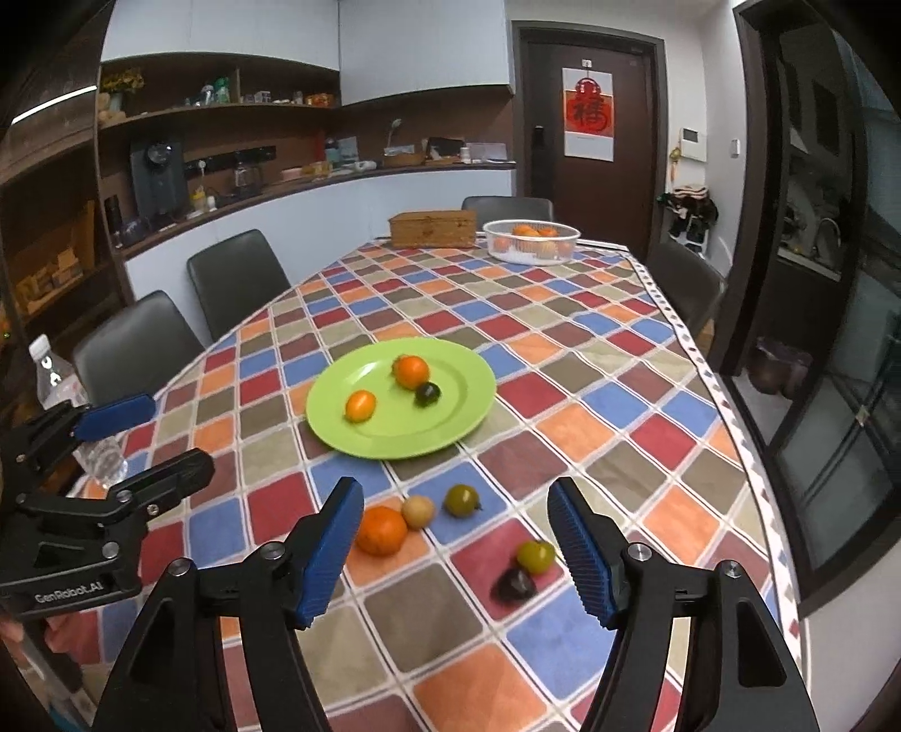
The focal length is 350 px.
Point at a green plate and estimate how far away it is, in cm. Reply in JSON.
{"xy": [398, 431], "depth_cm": 35.8}
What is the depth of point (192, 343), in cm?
77.2
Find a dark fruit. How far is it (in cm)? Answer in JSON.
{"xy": [514, 585], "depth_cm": 20.7}
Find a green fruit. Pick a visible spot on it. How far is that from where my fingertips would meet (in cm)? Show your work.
Where the fingertips would meet: pixel (458, 483), depth ≈ 12.9 cm
Green fruit: pixel (461, 501), depth ≈ 26.8 cm
Forward = object depth - fingertip depth = 26.8 - 12.9 = 13.9 cm
Right of the fingertips ≈ 0.3 cm
Down from the fingertips ≈ 5.5 cm
Total distance = √(forward² + right² + down²) = √(13.9² + 0.3² + 5.5²) = 15.0 cm
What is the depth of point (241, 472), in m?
0.317
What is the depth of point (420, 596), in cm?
22.1
